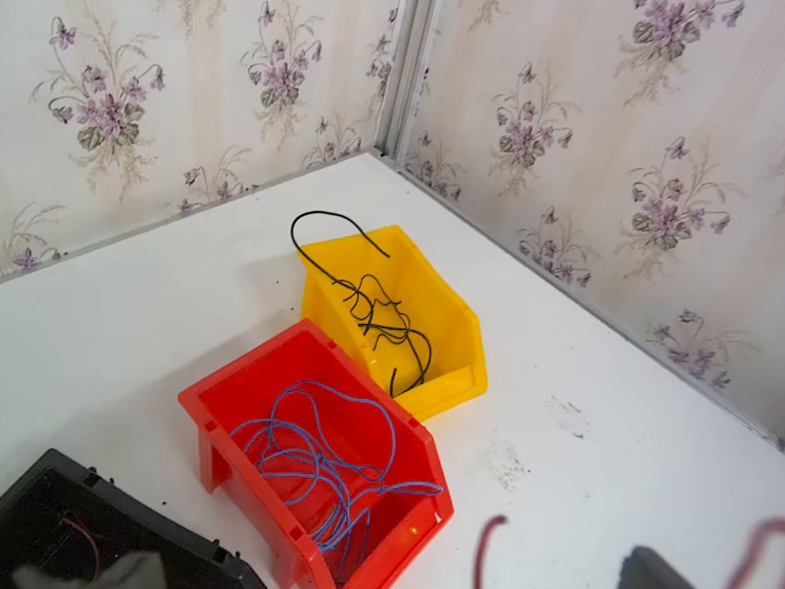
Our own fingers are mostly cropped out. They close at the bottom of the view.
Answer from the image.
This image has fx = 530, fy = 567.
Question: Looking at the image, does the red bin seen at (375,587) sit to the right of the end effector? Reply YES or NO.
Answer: NO

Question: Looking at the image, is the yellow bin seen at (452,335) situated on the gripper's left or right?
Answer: right

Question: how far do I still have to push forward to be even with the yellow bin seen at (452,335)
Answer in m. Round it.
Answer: 0.37 m

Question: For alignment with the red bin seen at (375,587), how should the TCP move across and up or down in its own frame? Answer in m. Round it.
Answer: left by 0.01 m and down by 0.24 m

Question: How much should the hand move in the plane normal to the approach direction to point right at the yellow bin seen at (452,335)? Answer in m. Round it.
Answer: right by 0.06 m and down by 0.19 m

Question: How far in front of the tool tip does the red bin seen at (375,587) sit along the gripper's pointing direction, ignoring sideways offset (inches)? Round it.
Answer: 6 in

